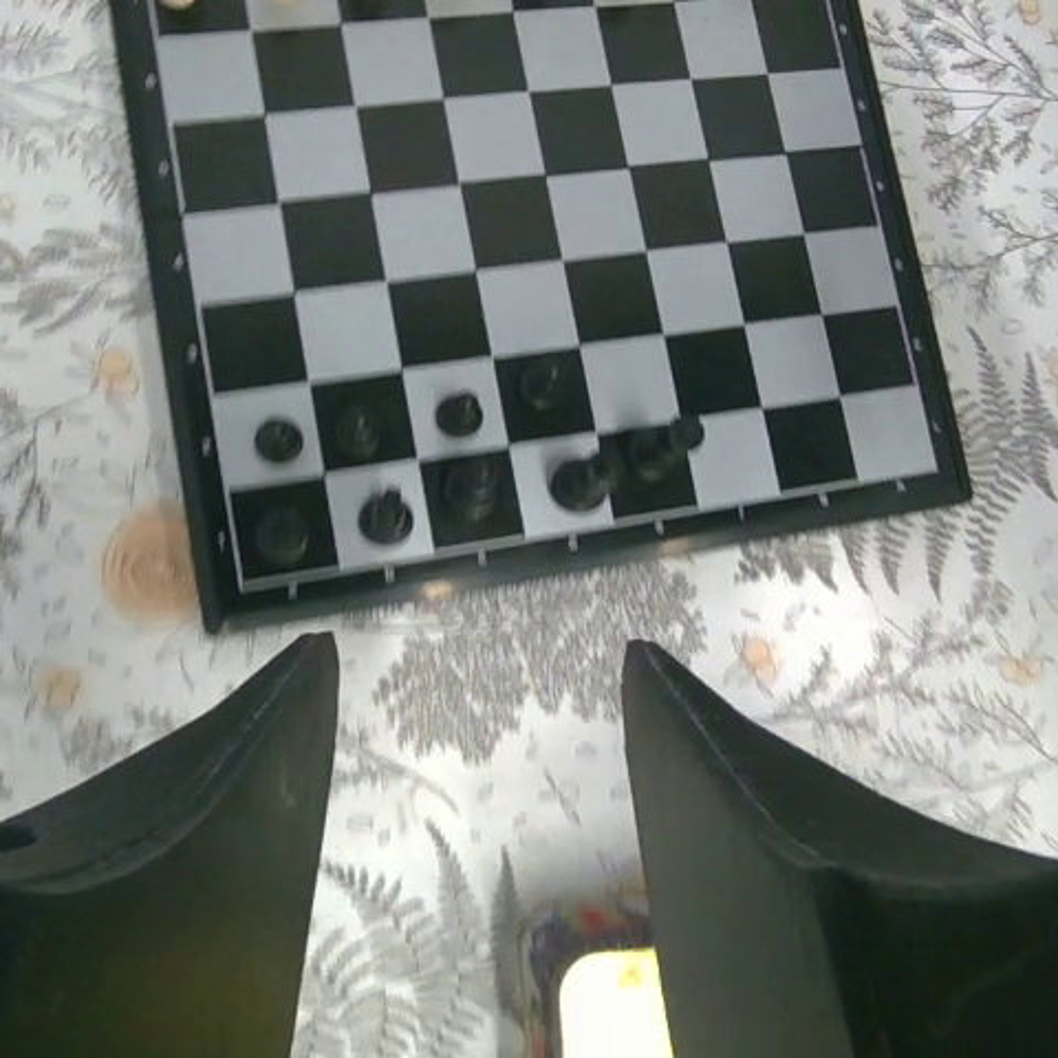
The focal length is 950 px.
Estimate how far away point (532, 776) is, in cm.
33.2
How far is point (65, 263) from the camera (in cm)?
32.6
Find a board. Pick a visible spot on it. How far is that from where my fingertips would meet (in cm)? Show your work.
Where the fingertips would meet: pixel (485, 659), depth ~ 14.9 cm
Board: pixel (483, 197), depth ~ 33.6 cm
Ahead = object depth - fingertip depth = 33.6 - 14.9 = 18.7 cm
Right of the fingertips ~ -0.3 cm
Down from the fingertips ~ -14.0 cm
Distance = sqrt(ahead**2 + right**2 + down**2) = sqrt(18.7**2 + (-0.3)**2 + (-14.0)**2) = 23.4 cm
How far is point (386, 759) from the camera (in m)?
0.325
